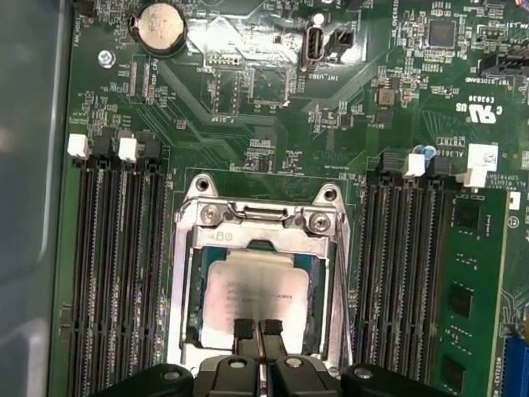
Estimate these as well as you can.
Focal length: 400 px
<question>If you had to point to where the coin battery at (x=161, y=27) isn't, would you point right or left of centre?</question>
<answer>right</answer>
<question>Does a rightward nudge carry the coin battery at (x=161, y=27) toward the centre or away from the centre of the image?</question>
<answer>toward the centre</answer>
